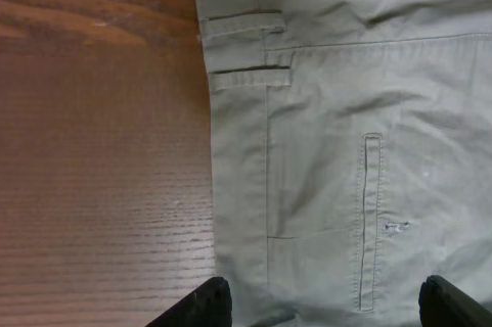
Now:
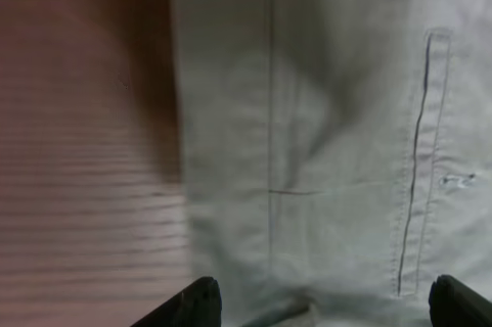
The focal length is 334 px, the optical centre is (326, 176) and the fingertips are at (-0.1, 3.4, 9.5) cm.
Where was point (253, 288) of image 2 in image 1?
[257, 301]
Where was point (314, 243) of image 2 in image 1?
[297, 271]
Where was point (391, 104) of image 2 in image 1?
[343, 180]
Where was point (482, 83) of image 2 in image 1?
[405, 163]
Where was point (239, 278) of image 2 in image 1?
[248, 294]
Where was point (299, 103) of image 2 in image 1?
[285, 182]
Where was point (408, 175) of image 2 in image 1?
[360, 224]
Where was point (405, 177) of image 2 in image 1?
[358, 225]
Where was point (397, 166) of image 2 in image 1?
[351, 218]
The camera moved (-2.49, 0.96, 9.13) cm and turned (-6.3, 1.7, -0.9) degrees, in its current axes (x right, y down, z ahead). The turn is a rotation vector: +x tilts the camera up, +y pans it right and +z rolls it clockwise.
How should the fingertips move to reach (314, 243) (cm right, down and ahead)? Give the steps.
In image 1: (297, 271)
Lens distortion: small
Corrected for the turn = (297, 271) rotated by (6.3, -1.7, 0.9) degrees = (287, 232)
Shift in x = 287 - 314 = -27 px
Pixels from centre = 287 - 326 = -39 px
Depth = (focal length × move right - pixels from centre × move ahead) / shift = (334 × (-2.49) - (-39) × 9.13) / (-27) = (-831.66 - (-356.07)) / (-27) = -475.59 / (-27) = 17.6 cm
Right of the camera = (x - centre x) × depth / focal length = (314 - 326) × 17.6 / 334 = -0.6 cm
Down from the camera = (y - centre y) × depth / focal length = (243 - 176) × 17.6 / 334 = 3.5 cm
Offset = (right, down, depth) - fingertips = (-0.6, 3.5, 17.6) - (-0.1, 3.4, 9.5) = (-0.5, 0.1, 8.1) cm
Would the fingertips close on that exact spot? no
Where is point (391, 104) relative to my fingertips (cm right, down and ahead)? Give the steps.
In image 1: (343, 180)
Lens distortion: small
Corrected for the turn = (343, 180) rotated by (6.3, -1.7, 0.9) degrees = (333, 143)
Shift in x = 333 - 391 = -58 px
Pixels from centre = 333 - 326 = 7 px
Depth = (focal length × move right - pixels from centre × move ahead) / shift = (334 × (-2.49) - 7 × 9.13) / (-58) = (-831.66 - 63.91) / (-58) = -895.57 / (-58) = 15.4 cm
Right of the camera = (x - centre x) × depth / focal length = (391 - 326) × 15.4 / 334 = 3.0 cm
Down from the camera = (y - centre y) × depth / focal length = (104 - 176) × 15.4 / 334 = -3.3 cm
Offset = (right, down, depth) - fingertips = (3.0, -3.3, 15.4) - (-0.1, 3.4, 9.5) = (3.1, -6.7, 5.9) cm
Would the fingertips close on that exact spot? no
